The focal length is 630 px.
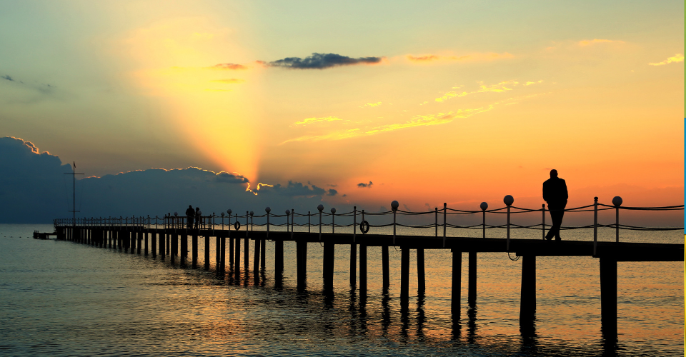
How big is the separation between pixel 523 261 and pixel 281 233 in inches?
821

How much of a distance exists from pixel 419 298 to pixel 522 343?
10.1m

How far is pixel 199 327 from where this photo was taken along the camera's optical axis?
21047 millimetres

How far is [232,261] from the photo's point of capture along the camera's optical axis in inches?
1946

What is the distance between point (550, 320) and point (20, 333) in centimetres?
1858

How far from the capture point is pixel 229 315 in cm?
2380

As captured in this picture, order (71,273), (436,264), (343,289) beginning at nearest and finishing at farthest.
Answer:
1. (343,289)
2. (71,273)
3. (436,264)

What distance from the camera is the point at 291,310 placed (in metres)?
25.2

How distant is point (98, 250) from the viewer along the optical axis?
7738 cm

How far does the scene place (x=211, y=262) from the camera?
5716 cm

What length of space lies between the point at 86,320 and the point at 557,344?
52.7 feet

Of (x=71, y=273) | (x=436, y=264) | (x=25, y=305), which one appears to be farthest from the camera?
(x=436, y=264)

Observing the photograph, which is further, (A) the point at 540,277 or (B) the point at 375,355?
(A) the point at 540,277

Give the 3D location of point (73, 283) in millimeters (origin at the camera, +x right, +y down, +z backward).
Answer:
(-15800, 6148, -37031)

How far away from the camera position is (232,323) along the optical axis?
21844 millimetres

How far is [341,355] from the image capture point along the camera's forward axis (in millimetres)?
16703

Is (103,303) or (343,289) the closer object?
(103,303)

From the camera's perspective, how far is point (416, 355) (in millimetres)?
16984

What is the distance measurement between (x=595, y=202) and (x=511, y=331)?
614 centimetres

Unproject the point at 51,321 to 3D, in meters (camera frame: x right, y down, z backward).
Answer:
(-10.43, 5.13, -22.58)

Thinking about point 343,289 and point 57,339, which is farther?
point 343,289

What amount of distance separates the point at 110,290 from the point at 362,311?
48.6ft

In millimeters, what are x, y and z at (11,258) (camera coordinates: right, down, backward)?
(-34315, 8311, -65188)
